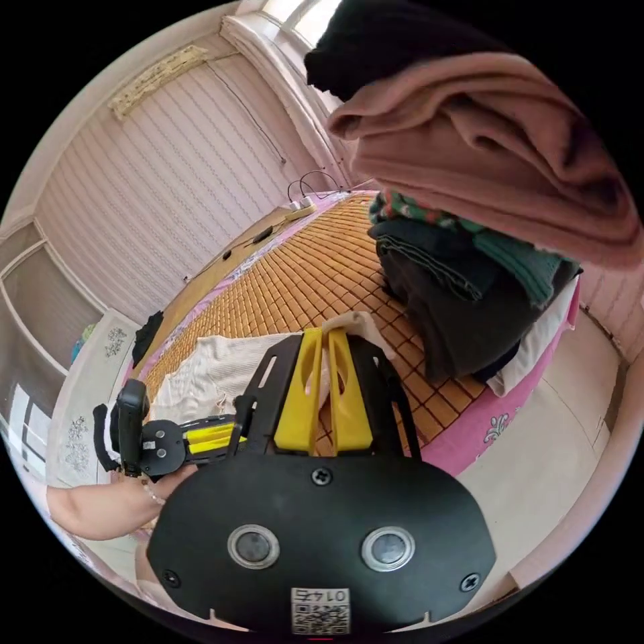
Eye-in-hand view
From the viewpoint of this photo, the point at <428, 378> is 216 mm away.
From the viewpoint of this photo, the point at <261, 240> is 1023 mm away.
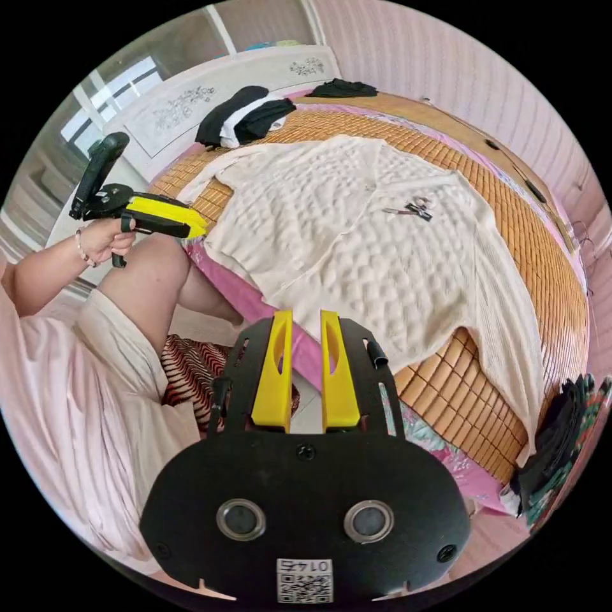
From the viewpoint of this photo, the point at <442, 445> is 179 mm away.
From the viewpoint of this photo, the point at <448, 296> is 219 mm away.
